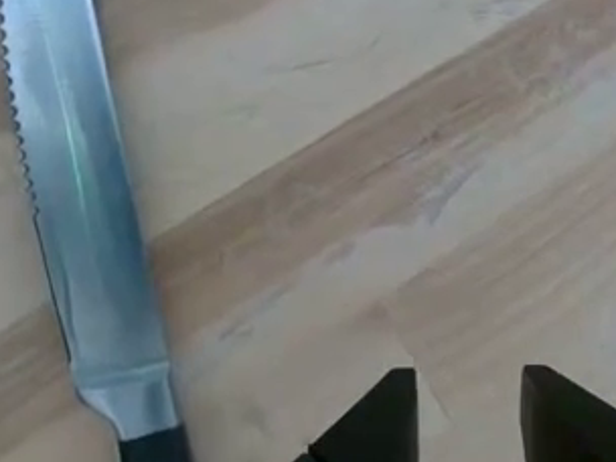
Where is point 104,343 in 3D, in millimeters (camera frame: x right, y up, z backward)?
(-44, -25, -151)

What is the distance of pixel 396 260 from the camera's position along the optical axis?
0.547 feet

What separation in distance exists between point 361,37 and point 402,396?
0.308 feet

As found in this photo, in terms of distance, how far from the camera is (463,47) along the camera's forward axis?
16.1cm

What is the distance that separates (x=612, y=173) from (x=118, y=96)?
0.130 metres

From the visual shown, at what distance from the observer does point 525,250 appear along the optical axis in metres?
0.175

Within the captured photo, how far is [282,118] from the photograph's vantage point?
0.505 feet

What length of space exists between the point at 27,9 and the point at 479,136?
103 mm

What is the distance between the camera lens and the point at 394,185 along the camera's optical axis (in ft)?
0.535

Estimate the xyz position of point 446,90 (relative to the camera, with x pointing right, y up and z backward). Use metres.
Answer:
(0.035, 0.035, -0.162)

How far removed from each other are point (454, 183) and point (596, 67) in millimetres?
51

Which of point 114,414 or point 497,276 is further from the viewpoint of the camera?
point 497,276

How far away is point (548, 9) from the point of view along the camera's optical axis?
0.165 m

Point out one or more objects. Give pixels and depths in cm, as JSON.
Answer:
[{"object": "serrated black-handled knife", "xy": [82, 250], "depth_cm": 14.6}]

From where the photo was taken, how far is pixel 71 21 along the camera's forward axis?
13.7 centimetres

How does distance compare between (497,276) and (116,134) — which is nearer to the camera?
(116,134)

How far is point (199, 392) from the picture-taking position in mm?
160
